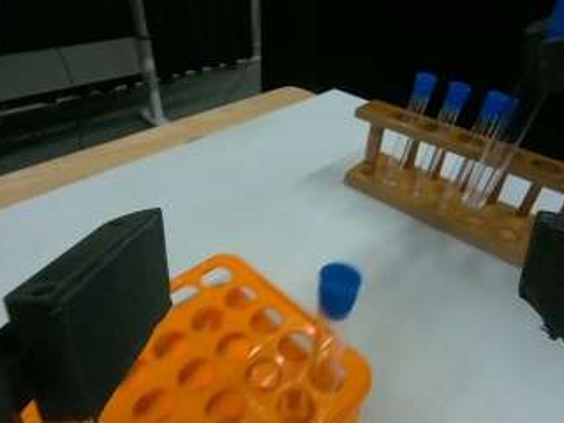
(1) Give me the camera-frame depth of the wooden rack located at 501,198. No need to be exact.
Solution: 0.39 m.
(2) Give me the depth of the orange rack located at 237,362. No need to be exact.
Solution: 0.19 m.
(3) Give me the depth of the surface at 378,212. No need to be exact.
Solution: 0.37 m.
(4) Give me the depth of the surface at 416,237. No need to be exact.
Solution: 0.34 m.
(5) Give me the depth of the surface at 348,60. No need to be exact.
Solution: 1.19 m.
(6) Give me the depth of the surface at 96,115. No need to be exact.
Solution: 1.93 m.
